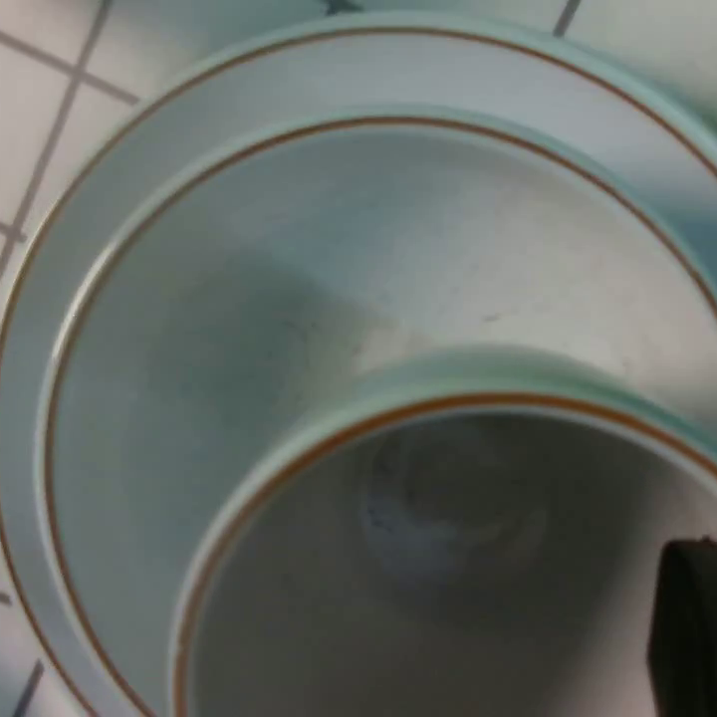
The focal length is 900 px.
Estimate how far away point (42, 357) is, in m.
0.204
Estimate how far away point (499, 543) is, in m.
0.186
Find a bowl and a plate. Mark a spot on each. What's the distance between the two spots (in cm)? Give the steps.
Bowl: at (359, 249), depth: about 20.4 cm
Plate: at (459, 71), depth: about 19.3 cm
Gap in the image plane: about 4.2 cm
Depth gap = 20.4 - 19.3 = 1.1 cm
Straight-line distance = sqrt(gap in the image plane^2 + depth gap^2) = sqrt(4.2^2 + 1.1^2) = 4.3 cm
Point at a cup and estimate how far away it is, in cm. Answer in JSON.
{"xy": [459, 558], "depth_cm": 18.6}
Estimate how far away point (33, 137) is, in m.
0.218
